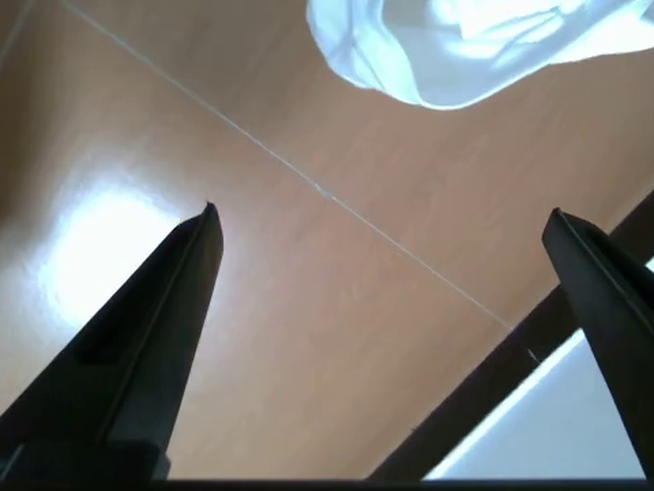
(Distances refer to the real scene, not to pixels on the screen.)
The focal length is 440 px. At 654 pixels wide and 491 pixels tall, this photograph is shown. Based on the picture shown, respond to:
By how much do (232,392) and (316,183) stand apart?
38.0 centimetres

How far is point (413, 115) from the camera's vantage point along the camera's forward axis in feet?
1.980

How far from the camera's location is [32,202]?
598mm

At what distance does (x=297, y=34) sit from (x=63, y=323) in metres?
0.523

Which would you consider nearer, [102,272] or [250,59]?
[250,59]

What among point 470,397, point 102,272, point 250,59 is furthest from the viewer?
point 470,397

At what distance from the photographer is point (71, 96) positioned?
562 millimetres

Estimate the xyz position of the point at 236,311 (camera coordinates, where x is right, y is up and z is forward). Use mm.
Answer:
(-138, -103, 697)

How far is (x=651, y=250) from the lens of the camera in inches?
25.65

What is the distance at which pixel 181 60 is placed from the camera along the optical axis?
55.7 centimetres

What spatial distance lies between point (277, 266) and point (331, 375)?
0.229 meters

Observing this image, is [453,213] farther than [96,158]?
Yes

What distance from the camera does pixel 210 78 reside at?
0.567 metres

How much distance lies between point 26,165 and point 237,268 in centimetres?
29.7

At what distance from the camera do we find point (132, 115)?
57.8cm

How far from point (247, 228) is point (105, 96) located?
244 millimetres

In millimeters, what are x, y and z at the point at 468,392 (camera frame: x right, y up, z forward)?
(258, -267, 791)

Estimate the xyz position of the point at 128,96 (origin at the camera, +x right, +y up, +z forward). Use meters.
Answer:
(-0.246, 0.186, 0.569)

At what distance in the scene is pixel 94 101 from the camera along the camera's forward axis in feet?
1.862

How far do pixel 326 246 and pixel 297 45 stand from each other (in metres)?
0.279

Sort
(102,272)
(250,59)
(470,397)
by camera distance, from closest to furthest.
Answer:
(250,59), (102,272), (470,397)

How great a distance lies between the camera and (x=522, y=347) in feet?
2.468

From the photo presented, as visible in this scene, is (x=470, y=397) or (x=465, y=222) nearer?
(x=465, y=222)
